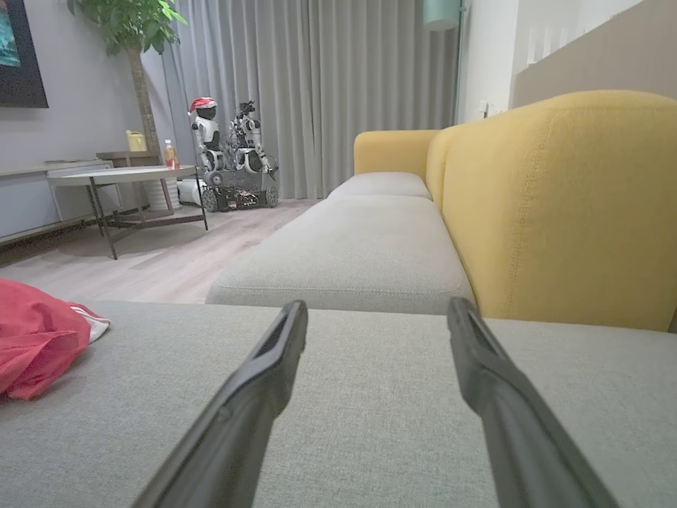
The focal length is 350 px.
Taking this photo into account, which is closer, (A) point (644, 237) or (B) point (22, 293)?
(B) point (22, 293)

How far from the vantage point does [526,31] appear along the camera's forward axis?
5.039 feet

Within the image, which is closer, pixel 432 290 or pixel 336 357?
pixel 336 357

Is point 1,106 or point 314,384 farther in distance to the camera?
point 1,106

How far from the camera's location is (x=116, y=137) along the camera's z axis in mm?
3136

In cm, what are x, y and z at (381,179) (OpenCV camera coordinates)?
(28.1, -48.1, 229.3)

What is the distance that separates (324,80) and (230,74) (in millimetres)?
972

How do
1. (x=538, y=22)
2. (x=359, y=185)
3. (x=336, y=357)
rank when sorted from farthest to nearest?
(x=359, y=185), (x=538, y=22), (x=336, y=357)

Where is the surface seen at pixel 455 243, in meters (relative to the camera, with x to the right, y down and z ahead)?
(0.365, -0.034, 1.057)

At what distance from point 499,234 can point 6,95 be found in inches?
118.16

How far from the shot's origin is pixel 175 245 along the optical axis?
2.309 m

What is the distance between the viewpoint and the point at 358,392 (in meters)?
0.309

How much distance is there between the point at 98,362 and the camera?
39.5cm

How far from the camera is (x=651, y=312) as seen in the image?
0.512 metres

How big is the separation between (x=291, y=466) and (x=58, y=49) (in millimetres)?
3491

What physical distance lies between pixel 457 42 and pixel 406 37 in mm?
478

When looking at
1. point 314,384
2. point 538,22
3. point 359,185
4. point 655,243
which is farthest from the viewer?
point 359,185

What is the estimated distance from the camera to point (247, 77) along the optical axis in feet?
12.315

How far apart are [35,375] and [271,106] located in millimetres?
3830

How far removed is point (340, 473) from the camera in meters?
0.233

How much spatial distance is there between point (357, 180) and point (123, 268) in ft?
4.620

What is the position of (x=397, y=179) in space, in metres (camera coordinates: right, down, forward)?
(0.388, -0.484, 2.291)

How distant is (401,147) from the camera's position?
279.4 cm
